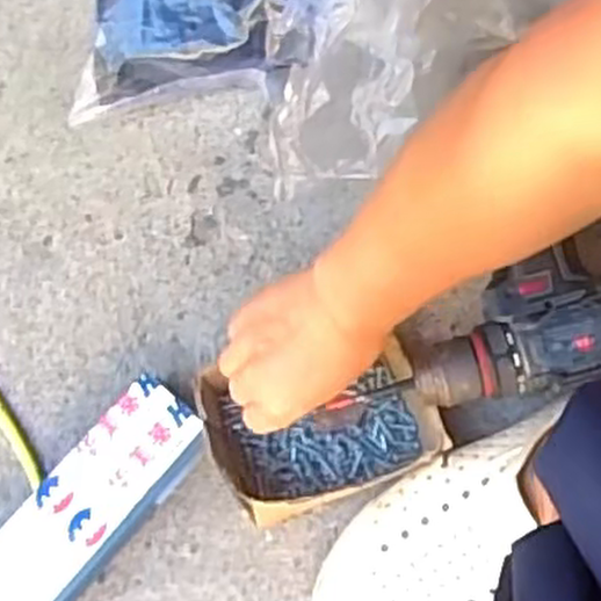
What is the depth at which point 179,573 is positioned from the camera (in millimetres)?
616

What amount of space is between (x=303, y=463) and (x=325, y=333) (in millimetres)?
135

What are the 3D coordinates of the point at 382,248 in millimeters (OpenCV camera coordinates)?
(40, -25, 419)

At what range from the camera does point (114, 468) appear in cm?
59.8

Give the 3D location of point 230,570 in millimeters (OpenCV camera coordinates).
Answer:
(-42, 171, 612)

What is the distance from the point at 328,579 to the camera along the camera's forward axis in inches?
22.83

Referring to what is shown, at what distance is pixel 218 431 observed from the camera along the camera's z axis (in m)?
0.585

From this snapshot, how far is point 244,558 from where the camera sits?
61.3 centimetres

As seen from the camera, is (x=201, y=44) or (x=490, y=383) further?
(x=201, y=44)

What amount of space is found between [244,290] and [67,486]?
0.558 feet

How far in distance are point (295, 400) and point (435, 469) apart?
0.356ft

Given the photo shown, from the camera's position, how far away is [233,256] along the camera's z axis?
0.661 meters

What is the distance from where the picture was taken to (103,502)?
23.36 inches

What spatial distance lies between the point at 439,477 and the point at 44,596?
24.9 centimetres

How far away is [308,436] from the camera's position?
0.608 meters

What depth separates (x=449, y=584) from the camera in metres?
0.536

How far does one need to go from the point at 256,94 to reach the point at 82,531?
32.9 cm

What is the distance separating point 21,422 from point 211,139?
24.1 centimetres

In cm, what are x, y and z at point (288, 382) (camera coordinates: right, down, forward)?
(-0.5, 4.4, 51.3)
